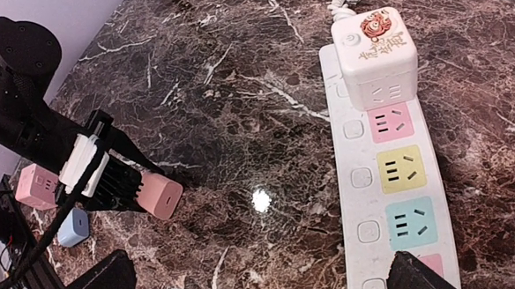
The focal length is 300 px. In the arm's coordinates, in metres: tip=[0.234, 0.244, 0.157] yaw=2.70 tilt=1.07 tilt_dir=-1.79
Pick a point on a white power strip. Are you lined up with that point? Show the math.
White power strip: pixel (394, 207)
Where the gripper would land if lowered vertically: (336, 282)
Error right in the image ~ 0.052 m
Error up in the image ~ 0.047 m
Image right, in the arm's axes = (cos(yaw), sin(yaw)) = (cos(2.70), sin(2.70)) = (-0.904, 0.427)
Image up, in the arm's axes = (-sin(yaw), cos(yaw)) = (-0.427, -0.904)
Move = error right * image right + error up * image up = 0.052 * (-0.904, 0.427) + 0.047 * (-0.427, -0.904) = (-0.067, -0.020) m
Goal = tip + move = (0.234, 0.244) + (-0.067, -0.020) = (0.167, 0.224) m
Distance to move = sqrt((-0.067)**2 + (-0.020)**2) = 0.070 m
Lined up (within 0.02 m)? 0.070 >= 0.02, so no
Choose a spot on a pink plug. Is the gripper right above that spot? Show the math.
Pink plug: pixel (37, 182)
Where the gripper would land if lowered vertically: (336, 282)
Error right in the image ~ -0.416 m
Error up in the image ~ 0.117 m
Image right, in the arm's axes = (cos(yaw), sin(yaw)) = (cos(2.70), sin(2.70)) = (-0.904, 0.427)
Image up, in the arm's axes = (-sin(yaw), cos(yaw)) = (-0.427, -0.904)
Move = error right * image right + error up * image up = -0.416 * (-0.904, 0.427) + 0.117 * (-0.427, -0.904) = (0.326, -0.283) m
Goal = tip + move = (0.234, 0.244) + (0.326, -0.283) = (0.560, -0.039) m
Distance to move = sqrt(0.326**2 + (-0.283)**2) = 0.432 m
Lined up (within 0.02 m)? 0.432 >= 0.02, so no
